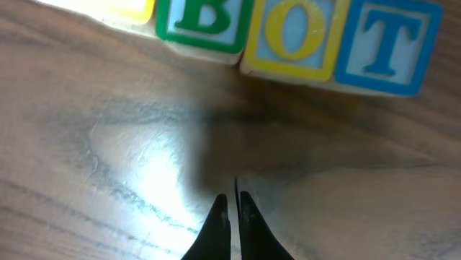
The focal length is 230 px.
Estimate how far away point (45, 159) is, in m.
0.114
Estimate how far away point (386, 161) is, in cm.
11.4
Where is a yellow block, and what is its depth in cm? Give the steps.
Location: (285, 68)
Edge pixels: (251, 24), (340, 42)
Size in pixels = sqrt((340 - 251)^2 + (42 - 24)^2) = 91 px
True size: about 3.0 cm
Depth = focal length * true size / size in pixels = 230 * 3.0 / 91 = 7.6 cm
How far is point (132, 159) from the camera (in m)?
0.114
